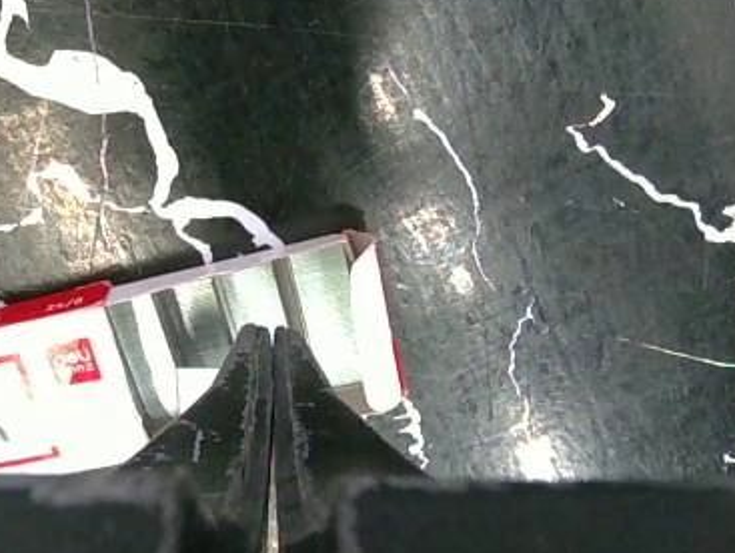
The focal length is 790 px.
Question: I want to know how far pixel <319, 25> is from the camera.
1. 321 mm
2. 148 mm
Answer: 2. 148 mm

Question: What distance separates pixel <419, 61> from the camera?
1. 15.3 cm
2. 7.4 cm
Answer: 1. 15.3 cm

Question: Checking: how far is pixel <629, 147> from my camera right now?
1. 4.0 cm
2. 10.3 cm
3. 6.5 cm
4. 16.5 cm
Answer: 4. 16.5 cm

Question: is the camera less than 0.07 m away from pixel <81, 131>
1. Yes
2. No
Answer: 2. No

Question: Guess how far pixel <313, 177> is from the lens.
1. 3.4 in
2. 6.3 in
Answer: 2. 6.3 in

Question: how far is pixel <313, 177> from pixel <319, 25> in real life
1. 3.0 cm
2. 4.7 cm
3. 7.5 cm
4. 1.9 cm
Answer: 1. 3.0 cm

